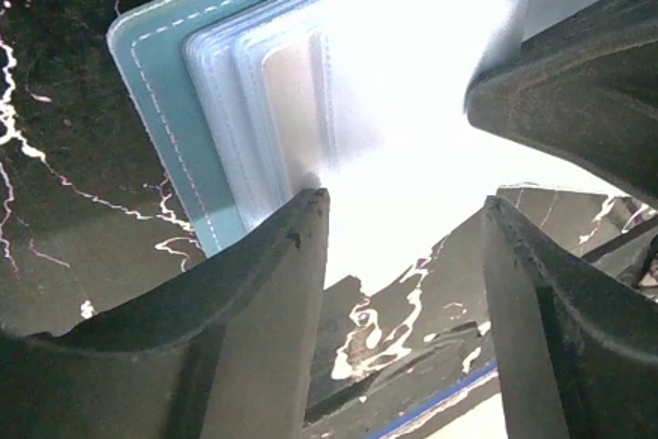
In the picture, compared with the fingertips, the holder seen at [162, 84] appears higher.
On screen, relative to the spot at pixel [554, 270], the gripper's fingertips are higher.
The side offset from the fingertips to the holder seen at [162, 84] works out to 4 cm to the left.
